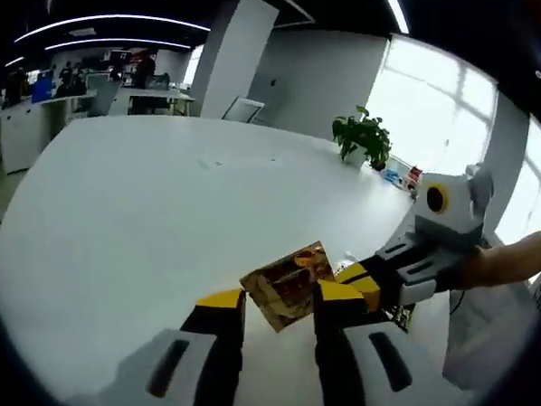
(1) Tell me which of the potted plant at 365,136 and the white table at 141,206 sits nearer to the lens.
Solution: white table
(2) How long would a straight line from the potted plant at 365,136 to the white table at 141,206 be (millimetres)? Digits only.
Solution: 980
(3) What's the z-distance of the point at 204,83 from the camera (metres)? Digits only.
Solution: 2.190
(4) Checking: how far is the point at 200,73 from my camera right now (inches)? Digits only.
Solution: 87.8
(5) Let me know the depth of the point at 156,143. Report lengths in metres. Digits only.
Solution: 0.430
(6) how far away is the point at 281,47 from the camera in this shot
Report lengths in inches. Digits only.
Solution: 104.7
